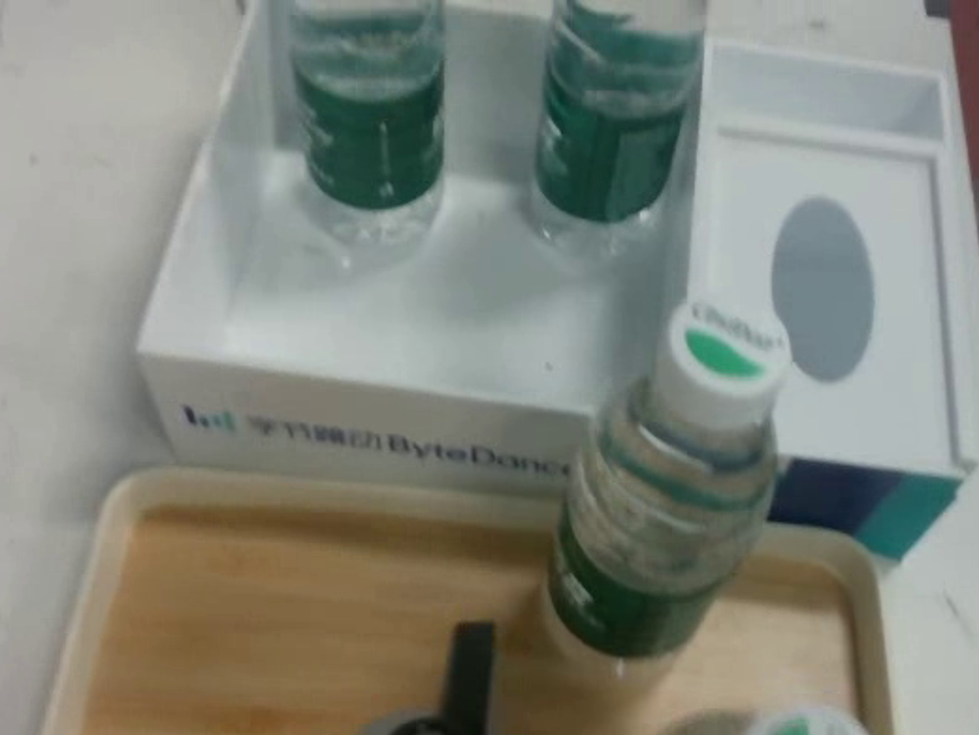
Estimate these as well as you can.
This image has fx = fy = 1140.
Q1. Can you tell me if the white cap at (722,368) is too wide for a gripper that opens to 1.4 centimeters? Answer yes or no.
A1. yes

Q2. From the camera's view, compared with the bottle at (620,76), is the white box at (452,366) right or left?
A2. left

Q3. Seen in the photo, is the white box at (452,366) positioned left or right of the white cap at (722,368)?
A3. left

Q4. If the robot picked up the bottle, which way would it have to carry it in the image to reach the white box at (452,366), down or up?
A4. down

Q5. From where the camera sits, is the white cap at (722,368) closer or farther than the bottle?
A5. closer

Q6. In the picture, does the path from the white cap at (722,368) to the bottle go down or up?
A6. up

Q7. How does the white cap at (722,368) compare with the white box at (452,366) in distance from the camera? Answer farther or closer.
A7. closer

